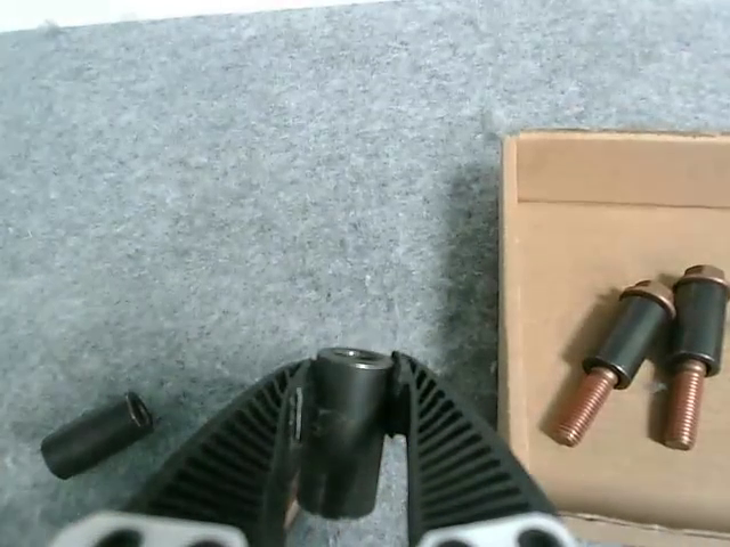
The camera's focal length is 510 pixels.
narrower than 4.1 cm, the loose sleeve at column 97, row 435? Yes.
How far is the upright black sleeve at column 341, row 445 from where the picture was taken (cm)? 11.7
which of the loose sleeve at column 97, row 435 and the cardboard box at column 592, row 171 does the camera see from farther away cardboard box
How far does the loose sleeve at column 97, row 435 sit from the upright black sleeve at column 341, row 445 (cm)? 11.7
